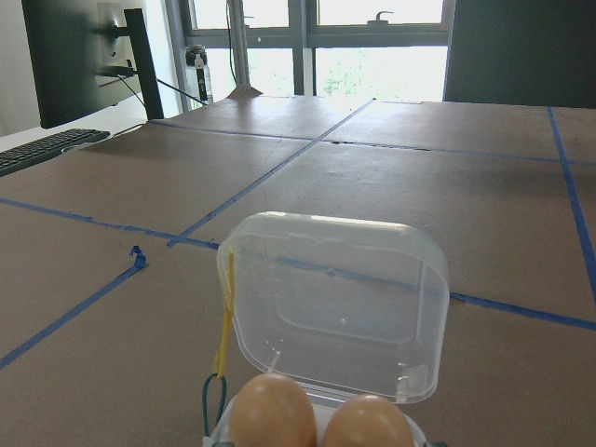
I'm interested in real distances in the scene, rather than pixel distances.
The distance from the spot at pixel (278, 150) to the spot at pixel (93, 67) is 48.8 cm.
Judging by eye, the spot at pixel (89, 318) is 35.6 cm from the camera.
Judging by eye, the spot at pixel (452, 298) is 36.3 cm from the camera.
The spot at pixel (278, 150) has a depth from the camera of 75.3 cm.
